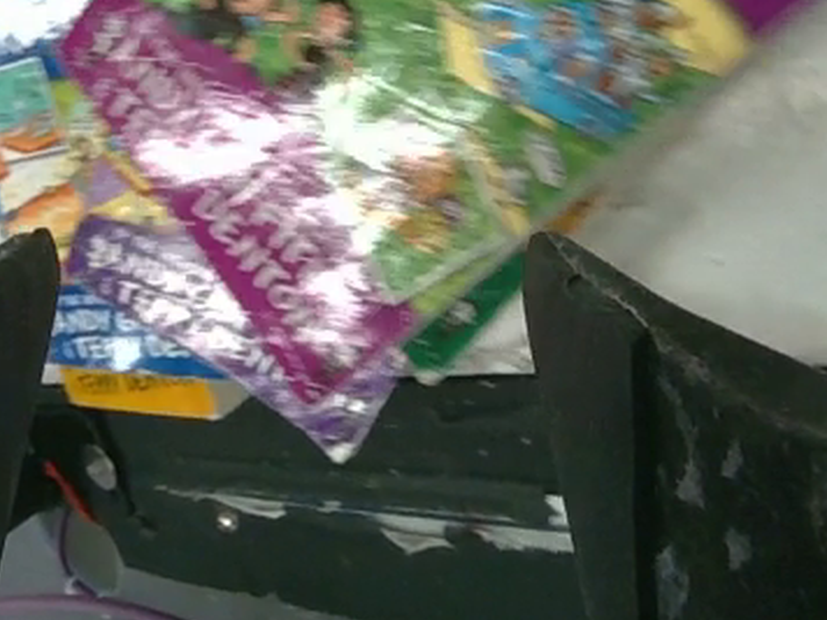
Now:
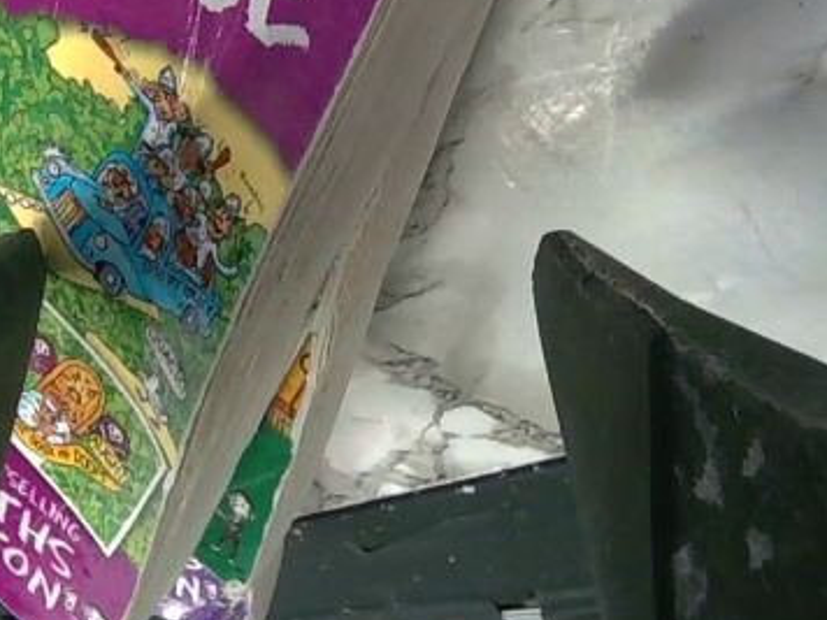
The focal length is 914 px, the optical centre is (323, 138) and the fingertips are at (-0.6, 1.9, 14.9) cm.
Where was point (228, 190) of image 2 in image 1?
[678, 45]
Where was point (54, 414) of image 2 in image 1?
[392, 185]
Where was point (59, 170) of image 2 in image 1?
[506, 1]
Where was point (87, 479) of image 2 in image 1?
[397, 241]
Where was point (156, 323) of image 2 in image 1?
[543, 130]
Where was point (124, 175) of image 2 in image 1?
[568, 17]
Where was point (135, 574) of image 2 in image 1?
[413, 325]
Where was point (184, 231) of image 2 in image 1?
[611, 67]
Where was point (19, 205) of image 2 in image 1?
[450, 18]
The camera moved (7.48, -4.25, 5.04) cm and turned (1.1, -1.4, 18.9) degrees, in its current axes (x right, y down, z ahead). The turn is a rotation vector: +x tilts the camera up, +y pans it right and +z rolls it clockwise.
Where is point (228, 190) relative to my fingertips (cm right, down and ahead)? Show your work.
Match in image 1: (678, 45)
Lens distortion: small
Corrected for the turn = (678, 45) rotated by (-1.1, 1.4, -18.9) degrees = (656, -53)
Parallax in x = 656 - 228 = 428 px
Pixels from centre = 656 - 323 = 333 px
Depth = (focal length * move right - pixels from centre * move ahead) / parallax = (914 * 7.48 - 333 * 5.04) / 428 = (6836.72 - 1678.32) / 428 = 5158.4 / 428 = 12.1 cm
Right of the camera = (x - centre x) * depth / focal length = (228 - 323) * 12.1 / 914 = -1.3 cm
Down from the camera = (y - centre y) * depth / focal length = (190 - 138) * 12.1 / 914 = 0.7 cm
Offset = (right, down, depth) - fingertips = (-1.3, 0.7, 12.1) - (-0.6, 1.9, 14.9) = (-0.7, -1.2, -2.8) cm
Is that point where the fingertips would close? no
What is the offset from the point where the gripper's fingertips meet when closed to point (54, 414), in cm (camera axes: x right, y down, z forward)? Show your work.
Match in image 1: (392, 185)
Lens distortion: small
Corrected for the turn = (392, 185) rotated by (-1.1, 1.4, -18.9) degrees = (429, 174)
Parallax in x = 429 - 54 = 375 px
Pixels from centre = 429 - 323 = 106 px
Depth = (focal length * move right - pixels from centre * move ahead) / parallax = (914 * 7.48 - 106 * 5.04) / 375 = (6836.72 - 534.24) / 375 = 6302.48 / 375 = 16.8 cm
Right of the camera = (x - centre x) * depth / focal length = (54 - 323) * 16.8 / 914 = -4.9 cm
Down from the camera = (y - centre y) * depth / focal length = (414 - 138) * 16.8 / 914 = 5.1 cm
Offset = (right, down, depth) - fingertips = (-4.9, 5.1, 16.8) - (-0.6, 1.9, 14.9) = (-4.3, 3.2, 1.9) cm
Is that point where the fingertips would close? no
